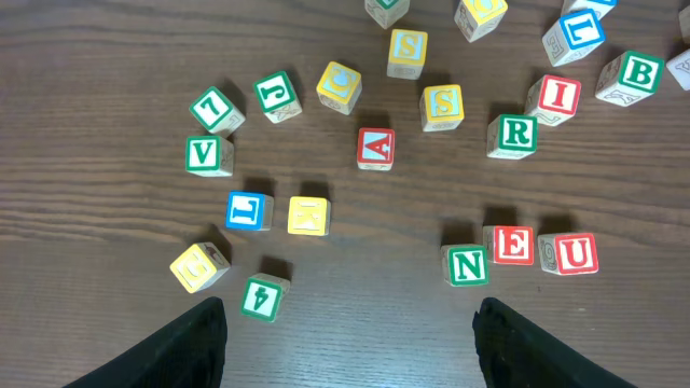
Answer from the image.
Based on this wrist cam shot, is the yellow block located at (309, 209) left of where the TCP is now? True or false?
true
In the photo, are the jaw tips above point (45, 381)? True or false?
true
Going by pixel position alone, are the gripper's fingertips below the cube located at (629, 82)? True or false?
true
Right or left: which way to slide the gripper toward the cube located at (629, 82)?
right
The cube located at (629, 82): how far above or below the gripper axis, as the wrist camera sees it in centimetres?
up: 3.1 cm
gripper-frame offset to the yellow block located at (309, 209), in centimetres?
left: 3.0 cm, down: 6.5 cm and forward: 18.0 cm
